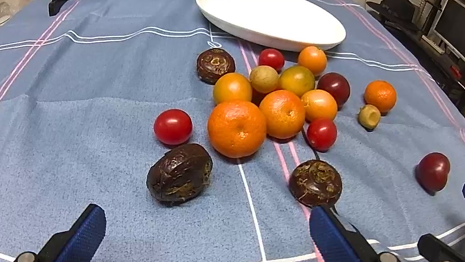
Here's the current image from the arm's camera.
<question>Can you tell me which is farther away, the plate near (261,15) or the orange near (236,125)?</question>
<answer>The plate</answer>
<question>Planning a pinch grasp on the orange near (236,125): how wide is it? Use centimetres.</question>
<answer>4.4 centimetres</answer>
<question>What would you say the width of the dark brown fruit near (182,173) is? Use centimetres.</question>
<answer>4.4 centimetres</answer>
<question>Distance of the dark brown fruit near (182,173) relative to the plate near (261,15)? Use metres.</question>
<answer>0.365 metres</answer>
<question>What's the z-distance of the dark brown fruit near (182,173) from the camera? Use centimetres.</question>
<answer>14.7 centimetres</answer>
